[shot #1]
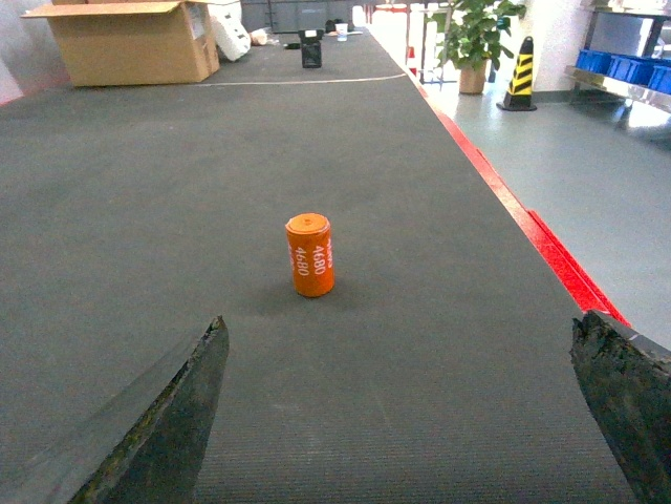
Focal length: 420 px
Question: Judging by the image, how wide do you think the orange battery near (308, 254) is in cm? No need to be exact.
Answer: 4

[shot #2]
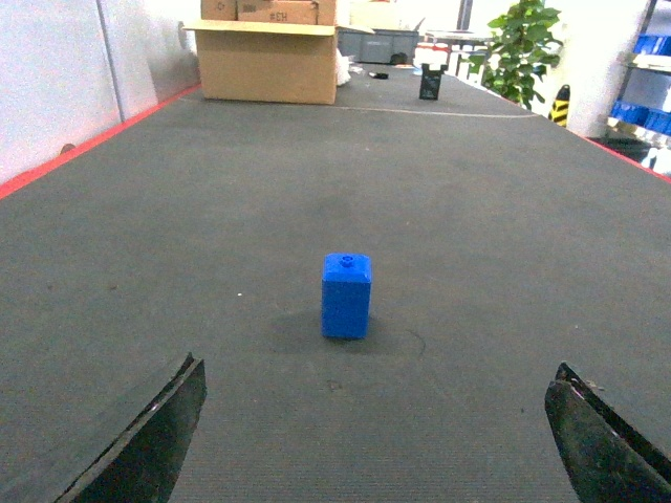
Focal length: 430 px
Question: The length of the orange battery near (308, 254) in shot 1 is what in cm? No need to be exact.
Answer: 9

